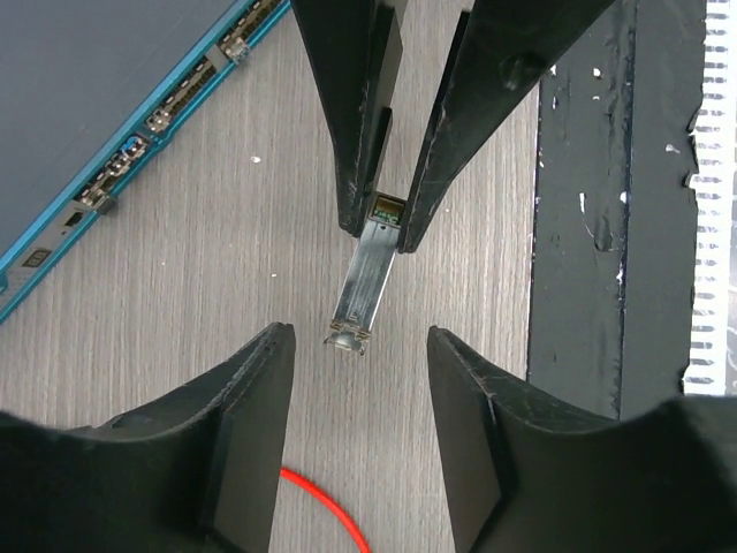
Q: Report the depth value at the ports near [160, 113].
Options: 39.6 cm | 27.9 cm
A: 27.9 cm
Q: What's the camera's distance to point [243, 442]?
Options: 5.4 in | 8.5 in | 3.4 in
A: 3.4 in
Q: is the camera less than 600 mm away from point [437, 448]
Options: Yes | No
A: Yes
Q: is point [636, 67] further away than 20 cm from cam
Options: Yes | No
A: Yes
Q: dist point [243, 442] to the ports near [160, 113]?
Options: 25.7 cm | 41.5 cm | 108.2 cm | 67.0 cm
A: 25.7 cm
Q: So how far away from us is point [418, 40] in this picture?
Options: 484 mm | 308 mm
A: 308 mm
